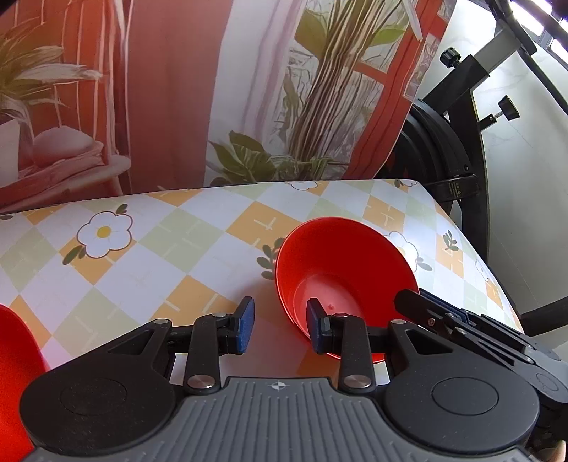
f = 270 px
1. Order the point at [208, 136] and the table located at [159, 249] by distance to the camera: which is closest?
The table located at [159, 249].
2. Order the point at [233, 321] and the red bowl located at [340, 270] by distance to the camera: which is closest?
The point at [233, 321].
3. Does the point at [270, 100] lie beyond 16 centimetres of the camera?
Yes.
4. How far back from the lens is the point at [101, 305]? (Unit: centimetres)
About 16.7 centimetres.
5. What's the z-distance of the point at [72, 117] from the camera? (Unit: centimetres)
About 22.0 centimetres.
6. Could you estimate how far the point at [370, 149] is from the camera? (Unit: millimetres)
About 508 millimetres.
